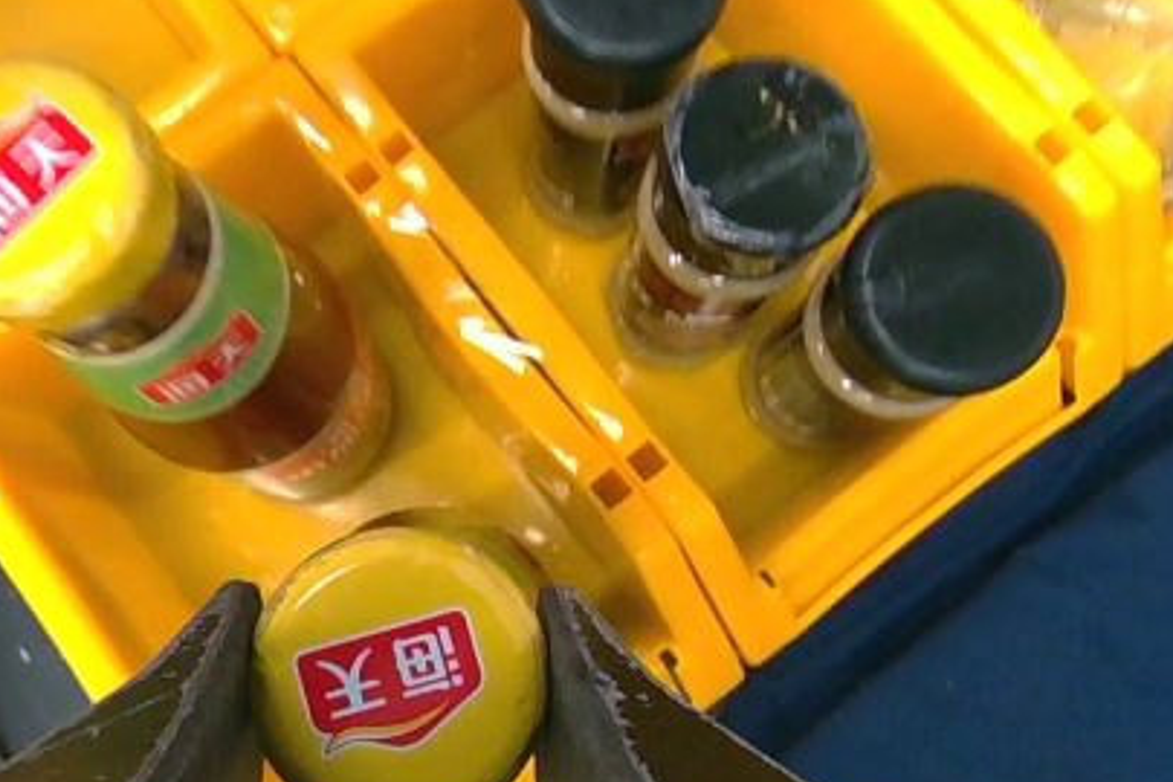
From the image, the width of the black cap seen at column 948, row 282 is estimated at 3.9 centimeters.
Along the camera's viewing axis, the black cap seen at column 948, row 282 is 21.0 centimeters out.
